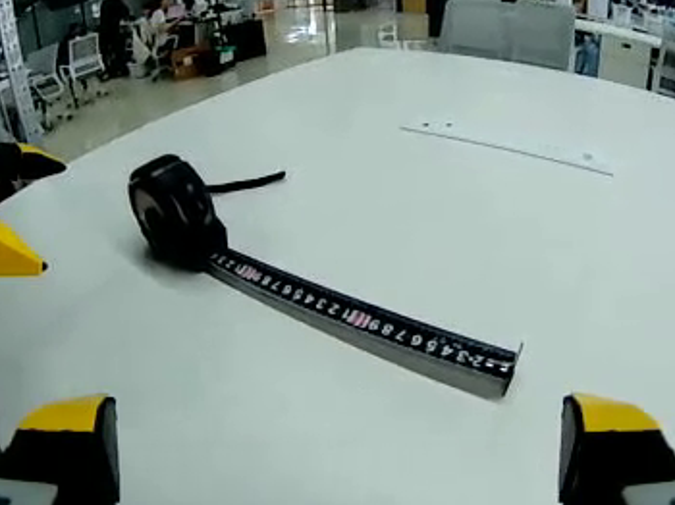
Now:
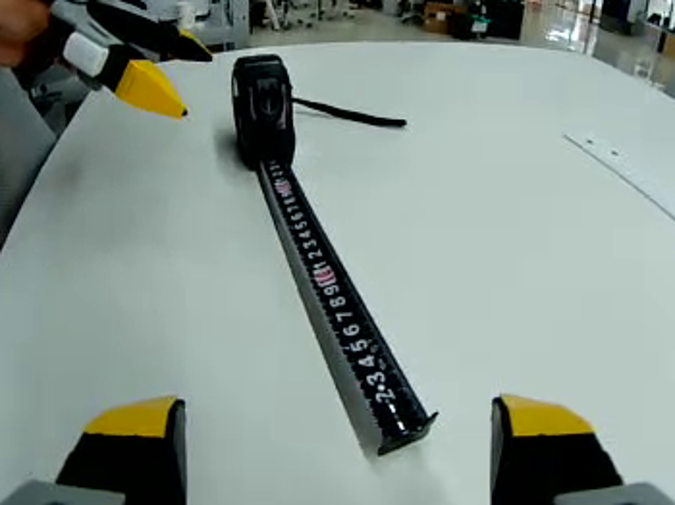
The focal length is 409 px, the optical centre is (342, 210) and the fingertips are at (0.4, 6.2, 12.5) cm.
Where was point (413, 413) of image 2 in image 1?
[503, 356]
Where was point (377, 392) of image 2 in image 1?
[471, 362]
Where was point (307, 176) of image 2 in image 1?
[255, 252]
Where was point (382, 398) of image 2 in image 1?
[478, 362]
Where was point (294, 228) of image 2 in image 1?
[295, 299]
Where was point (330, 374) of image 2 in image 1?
[424, 378]
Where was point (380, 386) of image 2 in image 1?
[469, 357]
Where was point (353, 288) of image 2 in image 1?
[390, 312]
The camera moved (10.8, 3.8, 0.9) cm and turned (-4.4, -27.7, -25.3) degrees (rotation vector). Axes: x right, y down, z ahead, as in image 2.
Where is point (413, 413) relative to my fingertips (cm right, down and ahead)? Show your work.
Match in image 1: (503, 356)
Lens distortion: significant, but it mostly cancels in the depth
Without the rotation = (503, 356) rotated by (4.4, 27.7, 25.3) degrees = (678, 485)
Disparity in x = 678 - 413 = 265 px
Pixels from centre = 678 - 342 = 336 px
Depth = (focal length * move right - pixels from centre * move ahead) / disparity = (409 * 10.8 - 336 * 0.9) / 265 = (4417.2 - 302.4) / 265 = 4114.8 / 265 = 15.5 cm
Right of the camera ≈ 3.0 cm
Down from the camera ≈ 8.6 cm
Offset = (right, down, depth) - fingertips = (3.0, 8.6, 15.5) - (0.4, 6.2, 12.5) = (2.6, 2.4, 3.0) cm
If I closed now, would that point be between the fingertips? no
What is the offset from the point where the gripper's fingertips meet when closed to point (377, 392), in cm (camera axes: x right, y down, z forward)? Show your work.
Match in image 1: (471, 362)
Lens distortion: significant, but it mostly cancels in the depth
Without the rotation = (471, 362) rotated by (4.4, 27.7, 25.3) degrees = (629, 463)
Disparity in x = 629 - 377 = 252 px
Pixels from centre = 629 - 342 = 287 px
Depth = (focal length * move right - pixels from centre * move ahead) / disparity = (409 * 10.8 - 287 * 0.9) / 252 = (4417.2 - 258.3) / 252 = 4158.9 / 252 = 16.5 cm
Right of the camera ≈ 1.5 cm
Down from the camera ≈ 7.9 cm
Offset = (right, down, depth) - fingertips = (1.5, 7.9, 16.5) - (0.4, 6.2, 12.5) = (1.1, 1.7, 4.0) cm
If I closed now, would that point be between the fingertips? no
